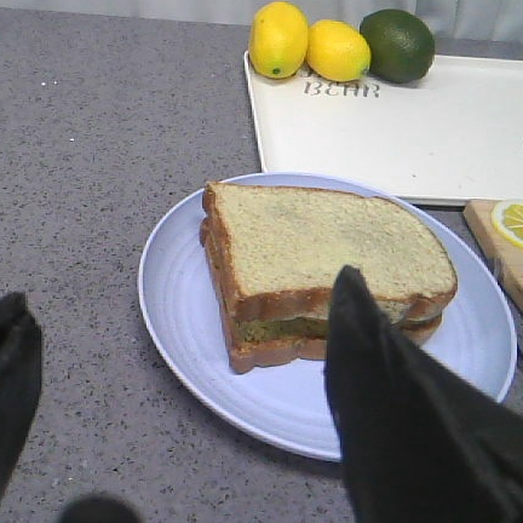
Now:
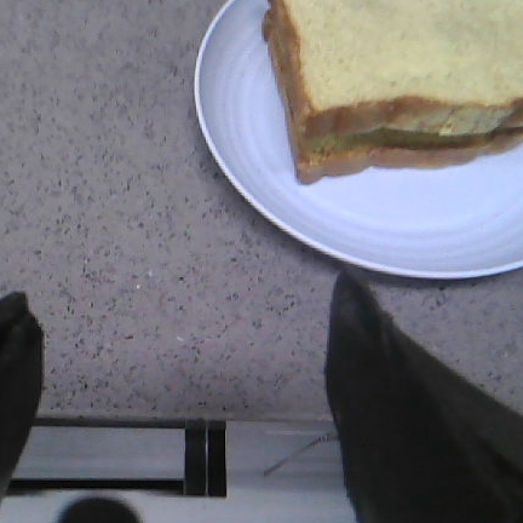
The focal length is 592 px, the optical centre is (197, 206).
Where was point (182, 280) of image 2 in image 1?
[116, 471]
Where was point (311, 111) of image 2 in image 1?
[240, 297]
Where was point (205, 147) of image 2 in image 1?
[145, 335]
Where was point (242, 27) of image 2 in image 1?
[182, 232]
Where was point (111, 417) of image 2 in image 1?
out of view
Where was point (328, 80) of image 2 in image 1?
[255, 271]
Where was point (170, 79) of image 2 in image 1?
[116, 275]
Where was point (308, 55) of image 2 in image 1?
[237, 250]
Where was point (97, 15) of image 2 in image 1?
[53, 219]
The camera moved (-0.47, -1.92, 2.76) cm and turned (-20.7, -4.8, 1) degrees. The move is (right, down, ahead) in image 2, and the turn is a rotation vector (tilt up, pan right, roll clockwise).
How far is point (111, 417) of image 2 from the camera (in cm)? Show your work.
Same point in image 1: out of view, so can't triangulate
Estimated depth ≈ 26.5 cm
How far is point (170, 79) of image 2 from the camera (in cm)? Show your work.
Same point in image 1: (116, 275)
Lens distortion: small
Corrected for the turn = (116, 275) rotated by (20.7, 4.8, -1) degrees = (165, 59)
Parallax in y = 59 − 79 = -20 px
Pixels from centre = 59 − 206 = -147 px
Depth = (focal length × move down − pixels from centre × move ahead) / parallax = (592 × (-1.92) − (-147) × 2.76) / (-20) = (-1136.64 − (-405.72)) / (-20) = -730.92 / (-20) = 36.5 cm
